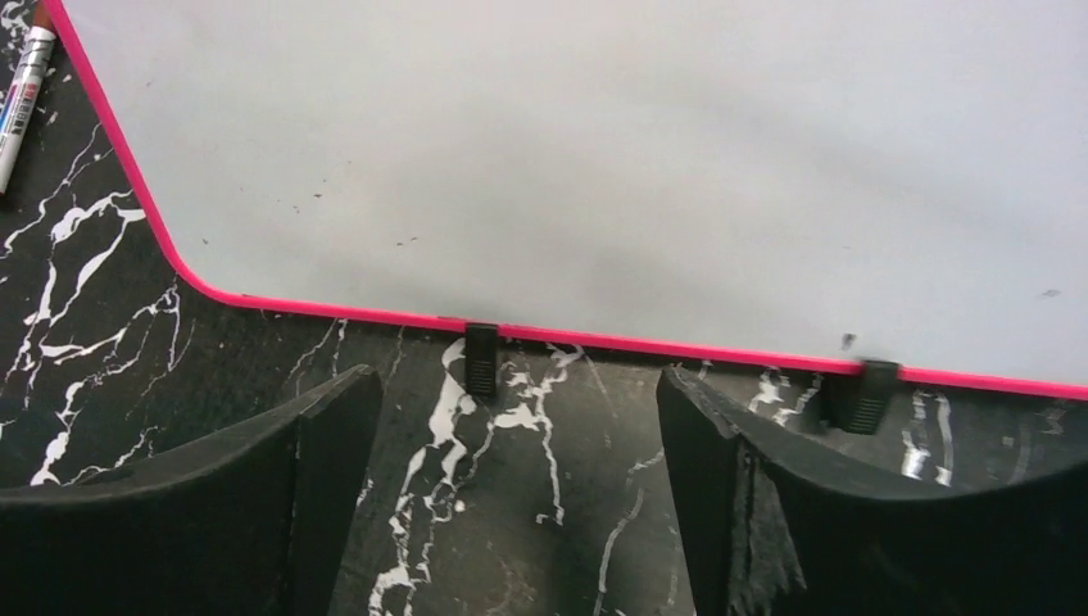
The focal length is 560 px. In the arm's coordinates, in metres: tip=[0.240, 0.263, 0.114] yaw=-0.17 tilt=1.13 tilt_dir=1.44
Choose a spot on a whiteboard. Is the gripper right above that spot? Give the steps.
Whiteboard: pixel (765, 176)
Spot straight below the gripper: (545, 409)
Gap right in the picture ≈ 0.076 m
Gap up in the picture ≈ 0.064 m
Picture right, in the arm's axes = (cos(yaw), sin(yaw)) = (cos(-0.17), sin(-0.17)) = (0.986, -0.169)
Picture up, in the arm's axes = (-sin(yaw), cos(yaw)) = (0.169, 0.986)
Move = gap right × picture right + gap up × picture up = 0.076 × (0.986, -0.169) + 0.064 × (0.169, 0.986) = (0.086, 0.050) m
New position = tip + move = (0.240, 0.263) + (0.086, 0.050) = (0.326, 0.313) m
Length of the move = √(0.086² + 0.050²) = 0.099 m
Lined up (within 0.02 m)? 0.099 ≥ 0.02, so no
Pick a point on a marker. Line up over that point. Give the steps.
Marker: pixel (39, 41)
Spot straight below the gripper: (545, 409)
Gap right in the picture ≈ -0.269 m
Gap up in the picture ≈ 0.198 m
Picture right, in the arm's axes = (cos(yaw), sin(yaw)) = (cos(-0.17), sin(-0.17)) = (0.986, -0.169)
Picture up, in the arm's axes = (-sin(yaw), cos(yaw)) = (0.169, 0.986)
Move = gap right × picture right + gap up × picture up = -0.269 × (0.986, -0.169) + 0.198 × (0.169, 0.986) = (-0.232, 0.241) m
New position = tip + move = (0.240, 0.263) + (-0.232, 0.241) = (0.008, 0.504) m
Length of the move = √((-0.232)² + 0.241²) = 0.335 m
Lined up to begin with (within 0.02 m)? 0.335 ≥ 0.02, so no
